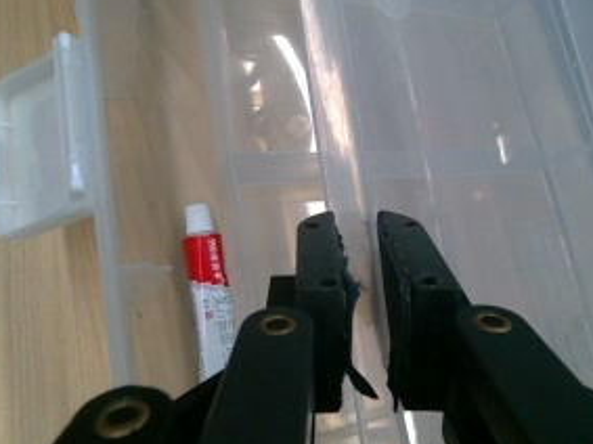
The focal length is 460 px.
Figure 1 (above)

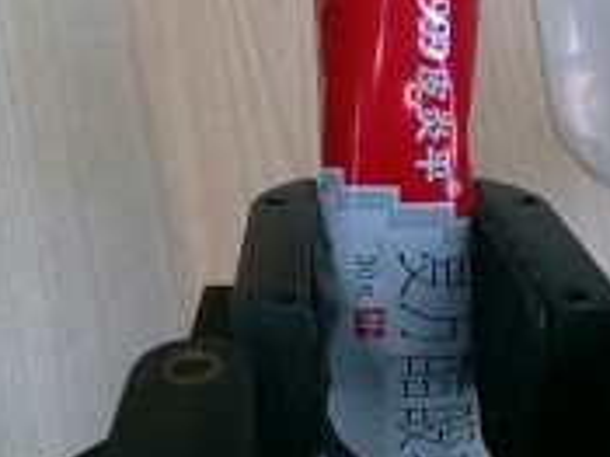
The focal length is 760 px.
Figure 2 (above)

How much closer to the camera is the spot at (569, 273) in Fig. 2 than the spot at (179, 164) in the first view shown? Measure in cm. 19.7 centimetres.
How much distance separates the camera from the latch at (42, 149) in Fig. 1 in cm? 18.5 centimetres.
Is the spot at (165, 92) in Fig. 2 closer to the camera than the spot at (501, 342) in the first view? Nope.
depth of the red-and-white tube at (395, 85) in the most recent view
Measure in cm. 9.0 centimetres.
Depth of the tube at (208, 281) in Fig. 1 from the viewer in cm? 24.1 centimetres.
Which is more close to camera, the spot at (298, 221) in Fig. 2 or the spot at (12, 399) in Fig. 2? The spot at (298, 221) in Fig. 2.
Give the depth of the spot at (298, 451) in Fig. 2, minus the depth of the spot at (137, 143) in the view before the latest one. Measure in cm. -19.2 centimetres.
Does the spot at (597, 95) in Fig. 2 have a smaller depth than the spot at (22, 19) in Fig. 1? Yep.
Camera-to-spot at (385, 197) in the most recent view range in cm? 9.1 centimetres.
